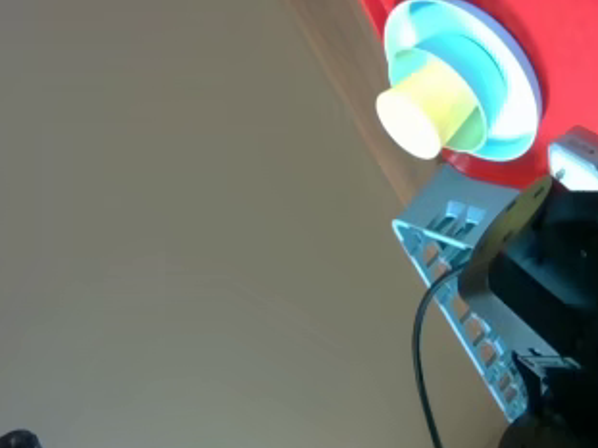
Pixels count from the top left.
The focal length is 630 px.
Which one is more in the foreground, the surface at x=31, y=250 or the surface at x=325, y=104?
surface at x=31, y=250
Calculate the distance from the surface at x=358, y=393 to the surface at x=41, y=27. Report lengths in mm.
670
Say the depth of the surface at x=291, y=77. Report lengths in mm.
809
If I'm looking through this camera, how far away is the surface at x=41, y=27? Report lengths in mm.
662
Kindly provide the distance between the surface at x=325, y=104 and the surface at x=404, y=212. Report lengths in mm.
201
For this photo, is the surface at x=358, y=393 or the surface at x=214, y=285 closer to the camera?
surface at x=214, y=285
